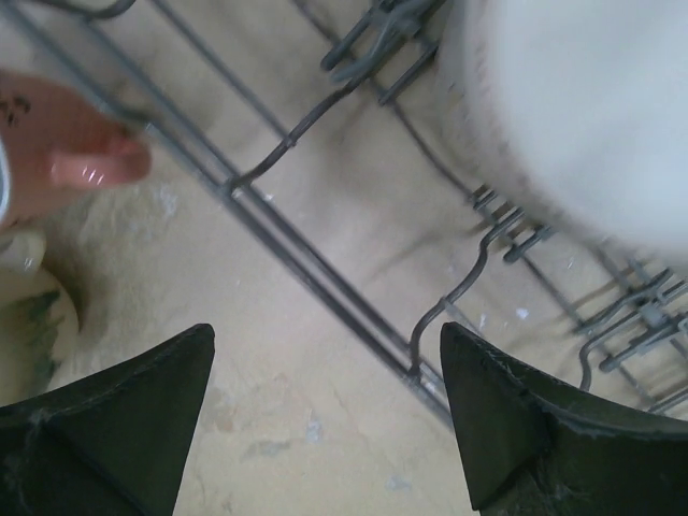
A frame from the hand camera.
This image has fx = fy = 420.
Q1. Viewed upside down, would the tan mug at pixel (62, 151) look higher in the photo than the cream mug at pixel (39, 323)?
A1. no

Q2. If you ran np.fliplr on the photo, which side would the cream mug at pixel (39, 323) appear on, right or left?
A2. right

Q3. Suppose a camera move to centre the tan mug at pixel (62, 151) is too small. Which side of centre will the tan mug at pixel (62, 151) still be on, right or left?
A3. left

